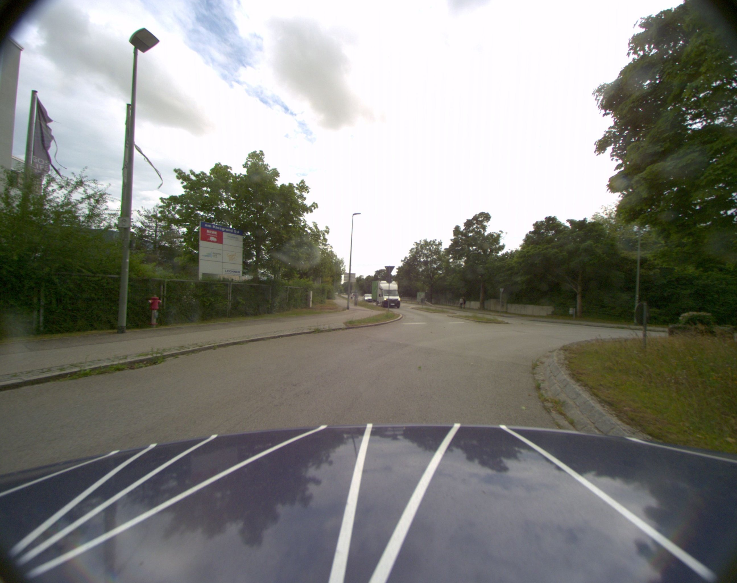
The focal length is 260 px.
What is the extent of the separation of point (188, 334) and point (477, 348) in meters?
9.40

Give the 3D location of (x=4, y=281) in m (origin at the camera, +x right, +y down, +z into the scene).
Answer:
(-8.68, -0.31, 6.16)

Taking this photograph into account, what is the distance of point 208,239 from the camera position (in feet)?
40.2

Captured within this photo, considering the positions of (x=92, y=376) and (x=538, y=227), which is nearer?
(x=92, y=376)

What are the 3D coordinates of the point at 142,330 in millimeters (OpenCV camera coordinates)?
(-7775, 1217, 8861)

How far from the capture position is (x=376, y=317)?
1663cm

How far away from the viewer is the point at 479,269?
32.7 metres

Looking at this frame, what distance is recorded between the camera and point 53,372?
467 cm

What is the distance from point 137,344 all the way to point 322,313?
11.1m

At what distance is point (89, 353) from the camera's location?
5846 mm

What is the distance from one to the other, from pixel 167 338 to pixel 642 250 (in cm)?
3193

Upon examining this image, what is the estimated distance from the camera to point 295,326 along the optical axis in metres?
11.4

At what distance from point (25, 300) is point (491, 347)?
12.9 meters

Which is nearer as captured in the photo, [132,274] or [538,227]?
[132,274]

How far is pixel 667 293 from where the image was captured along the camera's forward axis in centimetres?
1980

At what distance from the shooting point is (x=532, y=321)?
874 inches

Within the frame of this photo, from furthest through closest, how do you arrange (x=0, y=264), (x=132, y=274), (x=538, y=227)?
(x=538, y=227), (x=132, y=274), (x=0, y=264)

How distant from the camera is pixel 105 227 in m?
8.24

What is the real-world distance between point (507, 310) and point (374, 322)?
1109 inches

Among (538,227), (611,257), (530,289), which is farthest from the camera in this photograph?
(530,289)

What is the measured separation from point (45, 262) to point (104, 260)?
5.06ft

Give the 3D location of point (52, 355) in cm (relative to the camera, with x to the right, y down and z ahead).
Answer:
(-675, 130, 550)

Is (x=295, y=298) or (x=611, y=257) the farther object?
(x=611, y=257)
